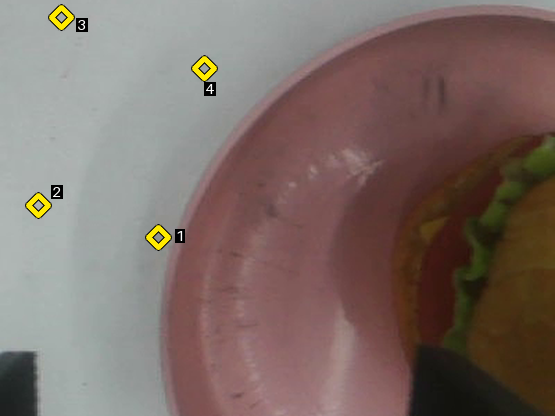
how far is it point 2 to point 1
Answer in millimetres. about 40 millimeters
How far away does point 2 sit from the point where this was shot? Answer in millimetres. about 263 millimeters
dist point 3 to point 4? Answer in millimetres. about 47 millimeters
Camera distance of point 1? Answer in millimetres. about 268 millimeters
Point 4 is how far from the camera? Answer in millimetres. about 267 millimeters
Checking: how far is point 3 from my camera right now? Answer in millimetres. about 260 millimeters
